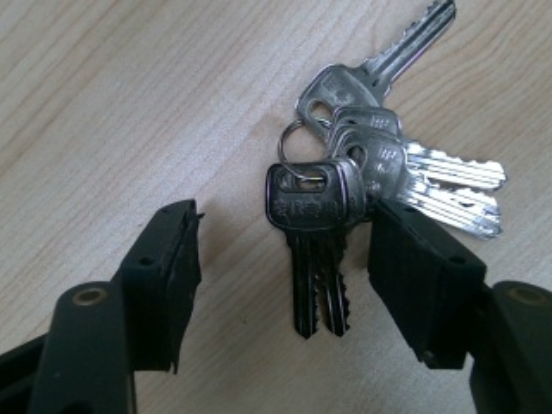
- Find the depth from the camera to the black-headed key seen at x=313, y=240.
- 110 millimeters
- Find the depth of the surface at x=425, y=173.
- 110 millimeters
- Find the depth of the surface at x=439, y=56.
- 110 millimeters
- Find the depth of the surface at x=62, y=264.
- 114 millimeters
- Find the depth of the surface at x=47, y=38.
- 112 millimeters
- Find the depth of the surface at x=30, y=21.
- 111 millimeters
